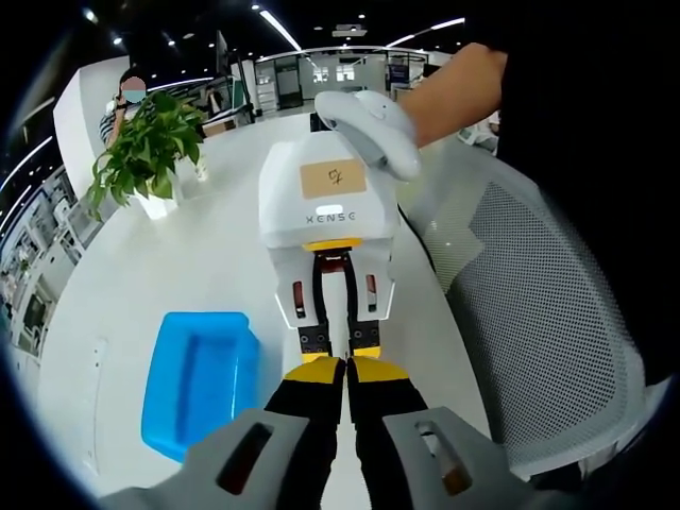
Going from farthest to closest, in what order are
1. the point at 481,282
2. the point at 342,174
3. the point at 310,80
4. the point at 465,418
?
the point at 310,80
the point at 481,282
the point at 465,418
the point at 342,174

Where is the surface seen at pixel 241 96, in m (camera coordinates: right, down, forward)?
(-0.812, -1.264, 1.310)

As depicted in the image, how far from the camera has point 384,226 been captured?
110 mm

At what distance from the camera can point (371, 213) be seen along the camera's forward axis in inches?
4.27

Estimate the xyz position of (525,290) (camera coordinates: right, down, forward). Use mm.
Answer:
(196, 38, 183)

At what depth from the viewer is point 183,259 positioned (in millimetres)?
346

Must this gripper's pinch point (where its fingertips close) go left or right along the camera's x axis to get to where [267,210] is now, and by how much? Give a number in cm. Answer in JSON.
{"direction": "left", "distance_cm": 4.3}

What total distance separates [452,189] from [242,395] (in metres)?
0.386

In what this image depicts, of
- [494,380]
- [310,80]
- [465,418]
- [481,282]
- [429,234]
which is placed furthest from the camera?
[310,80]

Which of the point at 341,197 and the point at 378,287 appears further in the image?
the point at 378,287

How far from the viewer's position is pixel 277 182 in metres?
0.107

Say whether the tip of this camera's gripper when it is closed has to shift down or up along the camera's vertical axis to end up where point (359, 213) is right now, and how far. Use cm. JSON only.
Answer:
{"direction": "up", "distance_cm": 7.9}

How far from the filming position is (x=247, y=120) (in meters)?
1.724

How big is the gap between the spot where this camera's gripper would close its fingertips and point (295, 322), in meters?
0.055

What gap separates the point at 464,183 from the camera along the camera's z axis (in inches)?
11.45

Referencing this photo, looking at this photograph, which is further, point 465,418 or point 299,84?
point 299,84

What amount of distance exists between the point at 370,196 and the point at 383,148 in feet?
0.093

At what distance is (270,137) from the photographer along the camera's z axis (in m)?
0.899

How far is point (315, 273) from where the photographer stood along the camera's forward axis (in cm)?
15.9

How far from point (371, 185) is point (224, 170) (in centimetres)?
73.1

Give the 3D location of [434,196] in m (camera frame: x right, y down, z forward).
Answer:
(0.153, -0.101, 0.352)

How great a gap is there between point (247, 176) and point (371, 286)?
1.883 ft

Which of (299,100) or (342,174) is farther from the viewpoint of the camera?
(299,100)

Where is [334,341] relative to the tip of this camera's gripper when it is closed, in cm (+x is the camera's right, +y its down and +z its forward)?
(-1.5, 3.6, 11.9)

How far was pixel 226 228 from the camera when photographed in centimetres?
39.9

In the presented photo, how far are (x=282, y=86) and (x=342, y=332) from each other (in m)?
6.417

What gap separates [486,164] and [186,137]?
1.996 ft
